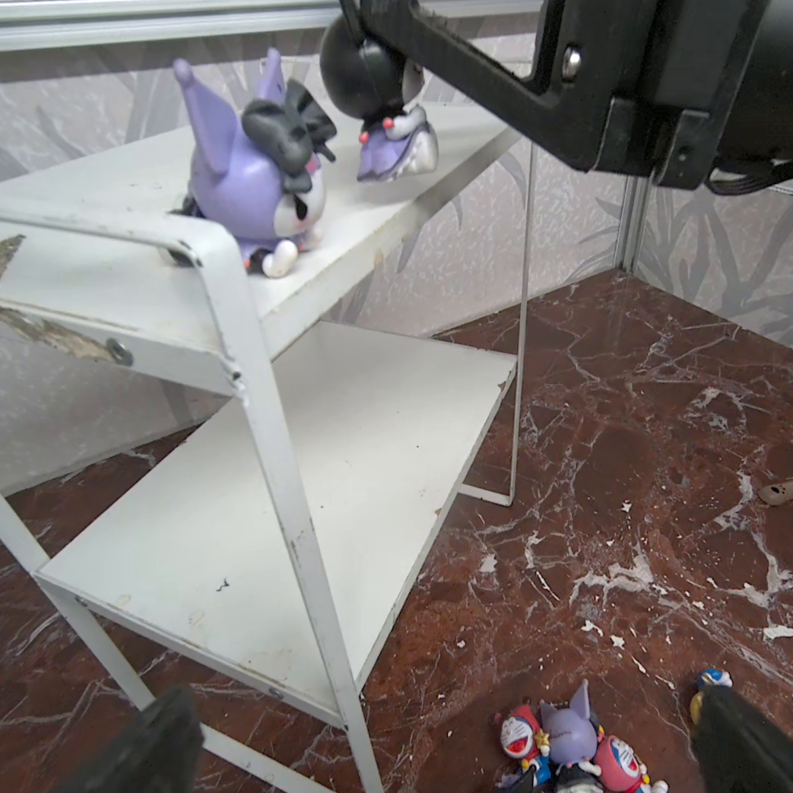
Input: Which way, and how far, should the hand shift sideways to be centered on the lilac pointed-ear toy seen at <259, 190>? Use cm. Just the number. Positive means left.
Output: +4.5
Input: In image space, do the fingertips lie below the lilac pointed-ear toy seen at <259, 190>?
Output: yes
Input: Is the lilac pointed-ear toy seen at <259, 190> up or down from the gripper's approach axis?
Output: up
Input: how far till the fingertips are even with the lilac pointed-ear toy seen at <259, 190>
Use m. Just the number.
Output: 0.078
